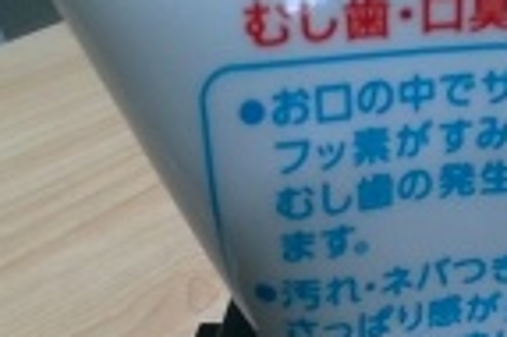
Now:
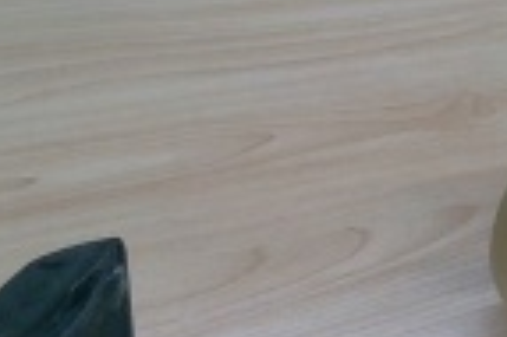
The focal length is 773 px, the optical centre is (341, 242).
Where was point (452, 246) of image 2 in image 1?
out of view
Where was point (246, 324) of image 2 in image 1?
out of view
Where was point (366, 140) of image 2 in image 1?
out of view
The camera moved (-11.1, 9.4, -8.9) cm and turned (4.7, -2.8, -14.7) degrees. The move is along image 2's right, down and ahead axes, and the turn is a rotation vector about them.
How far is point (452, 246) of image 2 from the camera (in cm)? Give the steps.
Match in image 1: out of view, so can't triangulate
Estimated depth ≈ 30.6 cm
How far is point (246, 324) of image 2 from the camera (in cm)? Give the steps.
Match in image 1: out of view, so can't triangulate
Estimated depth ≈ 26.9 cm
